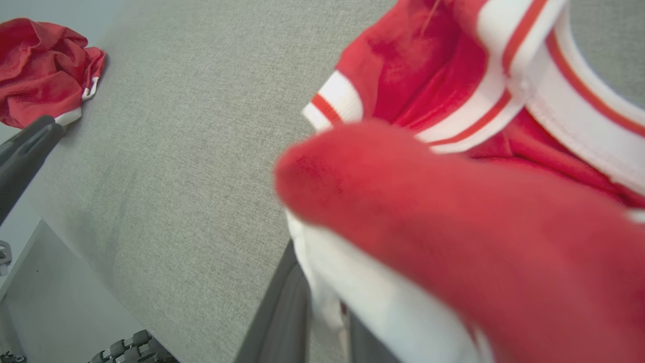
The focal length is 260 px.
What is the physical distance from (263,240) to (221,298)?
0.150 ft

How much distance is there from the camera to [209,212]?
0.20 m

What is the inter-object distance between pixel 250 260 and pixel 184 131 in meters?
0.15

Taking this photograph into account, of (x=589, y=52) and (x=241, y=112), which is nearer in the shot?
(x=589, y=52)

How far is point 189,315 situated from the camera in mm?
175

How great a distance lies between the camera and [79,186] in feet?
0.96

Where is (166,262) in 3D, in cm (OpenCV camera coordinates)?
(-12.5, 6.5, 20.5)

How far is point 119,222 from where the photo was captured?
0.817 ft

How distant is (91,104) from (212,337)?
0.36 metres

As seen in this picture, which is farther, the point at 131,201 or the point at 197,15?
the point at 197,15

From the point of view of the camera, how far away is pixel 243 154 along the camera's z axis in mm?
210

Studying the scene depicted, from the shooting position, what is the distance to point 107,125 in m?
0.30

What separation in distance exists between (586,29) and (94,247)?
1.434ft

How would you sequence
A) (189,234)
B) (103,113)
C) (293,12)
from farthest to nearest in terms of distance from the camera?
(103,113), (293,12), (189,234)

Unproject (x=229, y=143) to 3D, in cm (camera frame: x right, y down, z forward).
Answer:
(-7.8, -3.2, 22.0)

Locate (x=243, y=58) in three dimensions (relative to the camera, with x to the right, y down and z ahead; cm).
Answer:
(-7.7, -11.9, 25.2)

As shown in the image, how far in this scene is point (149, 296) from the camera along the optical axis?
20.2 cm

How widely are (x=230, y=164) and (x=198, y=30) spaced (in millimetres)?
203

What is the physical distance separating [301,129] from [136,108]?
225 millimetres

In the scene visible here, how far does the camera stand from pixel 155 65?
31.0 cm

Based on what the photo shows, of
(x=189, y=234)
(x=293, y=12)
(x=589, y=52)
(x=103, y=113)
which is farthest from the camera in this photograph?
(x=103, y=113)

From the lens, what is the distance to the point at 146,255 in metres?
0.22

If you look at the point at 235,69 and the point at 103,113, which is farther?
the point at 103,113
